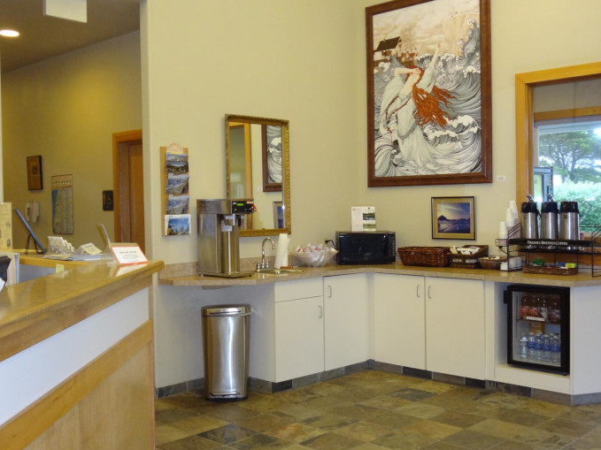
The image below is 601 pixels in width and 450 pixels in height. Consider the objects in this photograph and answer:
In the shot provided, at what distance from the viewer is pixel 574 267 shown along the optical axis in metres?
4.71

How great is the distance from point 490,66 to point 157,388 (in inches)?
144

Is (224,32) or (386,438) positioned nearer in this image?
(386,438)

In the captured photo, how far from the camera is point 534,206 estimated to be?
496 cm

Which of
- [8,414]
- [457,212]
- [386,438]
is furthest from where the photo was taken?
[457,212]

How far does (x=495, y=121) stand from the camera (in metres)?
5.35

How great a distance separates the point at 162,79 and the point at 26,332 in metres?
3.50

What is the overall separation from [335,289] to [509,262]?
1.38 meters

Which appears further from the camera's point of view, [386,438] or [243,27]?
[243,27]

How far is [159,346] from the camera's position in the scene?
479 cm

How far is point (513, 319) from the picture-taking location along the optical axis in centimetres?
480

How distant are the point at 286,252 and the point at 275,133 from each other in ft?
3.37

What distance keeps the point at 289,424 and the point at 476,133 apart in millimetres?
2859

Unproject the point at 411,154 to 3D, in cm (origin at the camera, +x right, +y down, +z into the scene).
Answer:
(99, -64, 585)

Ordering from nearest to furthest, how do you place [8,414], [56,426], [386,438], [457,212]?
[8,414] < [56,426] < [386,438] < [457,212]

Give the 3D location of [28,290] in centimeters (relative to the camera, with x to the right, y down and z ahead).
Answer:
(-78, 19, 189)

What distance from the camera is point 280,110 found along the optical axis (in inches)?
220

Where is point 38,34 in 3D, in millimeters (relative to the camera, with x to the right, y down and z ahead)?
(-2458, -1786, 6182)

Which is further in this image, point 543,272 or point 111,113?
point 111,113

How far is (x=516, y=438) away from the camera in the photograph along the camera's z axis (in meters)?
3.83

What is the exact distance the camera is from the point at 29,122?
7498 millimetres

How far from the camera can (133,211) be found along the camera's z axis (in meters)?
6.55

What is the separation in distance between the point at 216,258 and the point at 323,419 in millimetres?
1402
